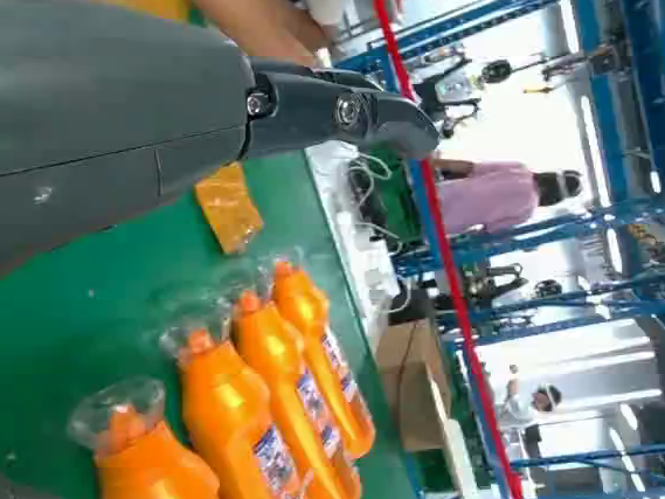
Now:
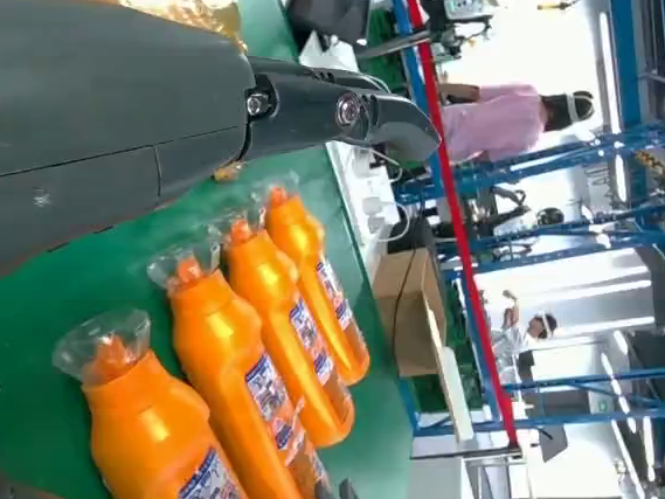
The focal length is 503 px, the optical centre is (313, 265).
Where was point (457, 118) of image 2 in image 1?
[452, 193]
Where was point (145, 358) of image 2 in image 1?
[157, 427]
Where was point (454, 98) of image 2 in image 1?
[448, 174]
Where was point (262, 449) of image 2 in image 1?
out of view
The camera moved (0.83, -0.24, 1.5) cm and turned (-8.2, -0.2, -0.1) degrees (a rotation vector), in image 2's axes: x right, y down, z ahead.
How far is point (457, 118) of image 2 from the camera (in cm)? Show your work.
Same point in image 1: (452, 193)
Lens distortion: small
Corrected for the turn = (452, 193) rotated by (8.2, 0.2, 0.1) degrees = (459, 118)
Parallax in x = 459 - 457 = 2 px, too small to triangulate
Estimated depth ≈ 246.6 cm
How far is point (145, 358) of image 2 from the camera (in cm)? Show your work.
Same point in image 1: (157, 427)
Lens distortion: small
Corrected for the turn = (157, 427) rotated by (8.2, 0.2, 0.1) degrees = (164, 350)
Parallax in x = 164 - 145 = 19 px
Pixels from centre = 164 - 313 = -149 px
Depth = (focal length * move right - pixels from centre * move ahead) / parallax = (503 * 0.83 - (-149) * 1.5) / 19 = (417.49 - (-223.5)) / 19 = 640.99 / 19 = 33.7 cm
